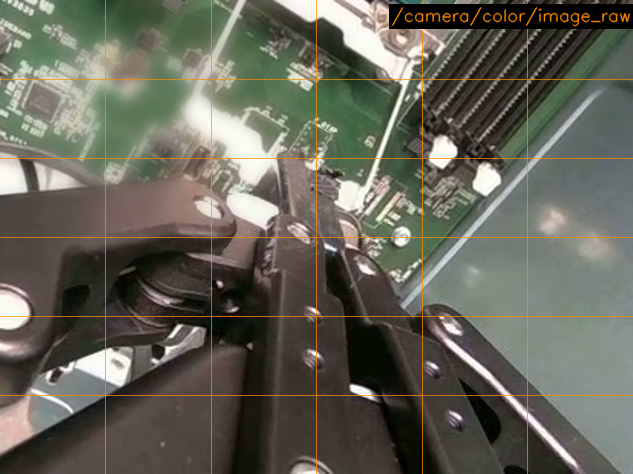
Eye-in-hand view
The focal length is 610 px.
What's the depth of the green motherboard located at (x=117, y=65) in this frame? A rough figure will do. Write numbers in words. Twenty-one centimetres.
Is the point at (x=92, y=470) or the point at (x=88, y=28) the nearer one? The point at (x=92, y=470).
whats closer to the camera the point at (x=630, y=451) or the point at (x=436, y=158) The point at (x=630, y=451).
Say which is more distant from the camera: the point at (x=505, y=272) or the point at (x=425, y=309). The point at (x=505, y=272).
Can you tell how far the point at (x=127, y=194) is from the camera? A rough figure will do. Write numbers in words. Ten centimetres.
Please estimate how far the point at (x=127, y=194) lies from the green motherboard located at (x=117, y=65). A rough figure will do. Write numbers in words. Twelve centimetres.
